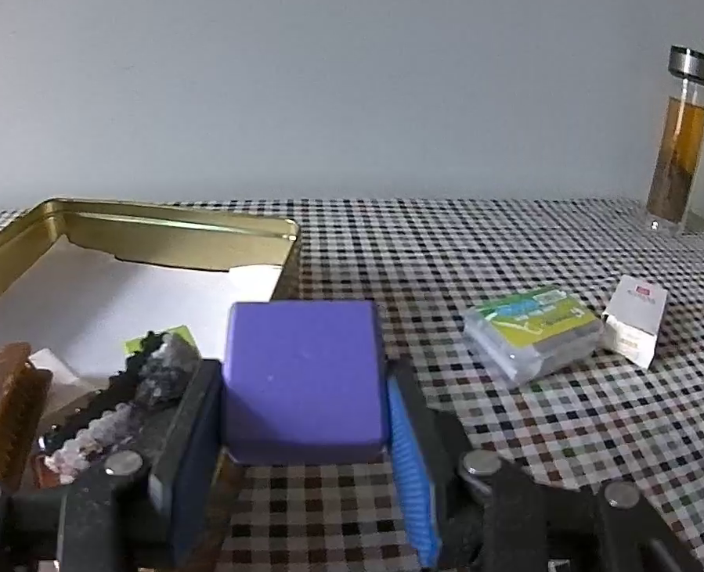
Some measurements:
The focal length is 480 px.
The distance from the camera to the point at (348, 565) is 162 mm.
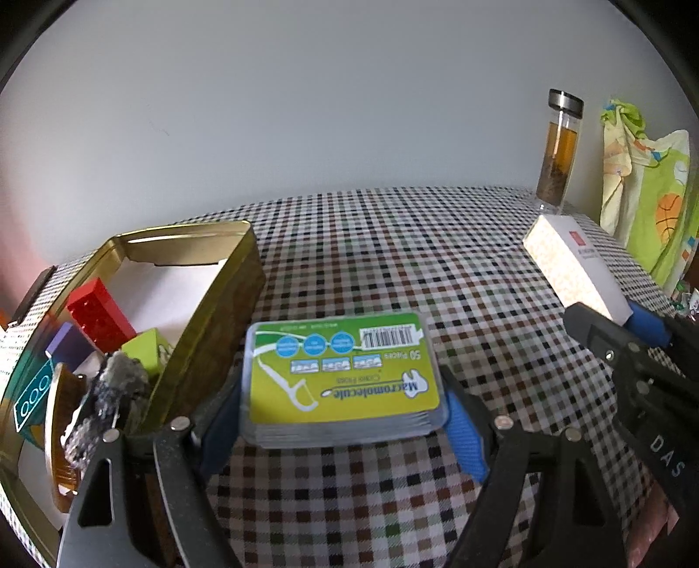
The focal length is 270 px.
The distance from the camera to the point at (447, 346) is 166 mm.
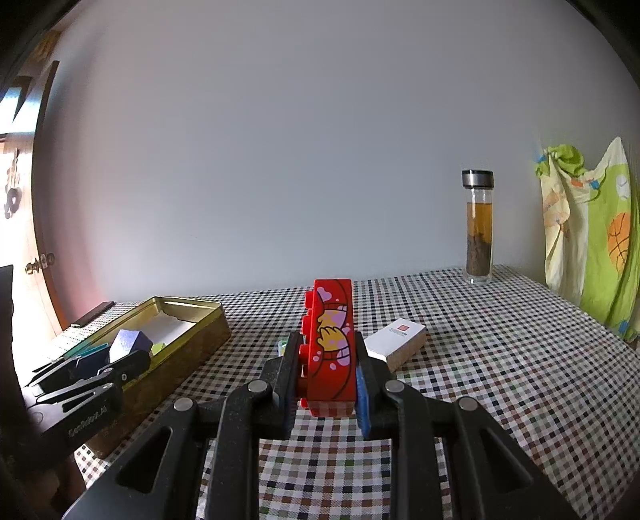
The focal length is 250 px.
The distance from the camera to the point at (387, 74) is 376 mm.
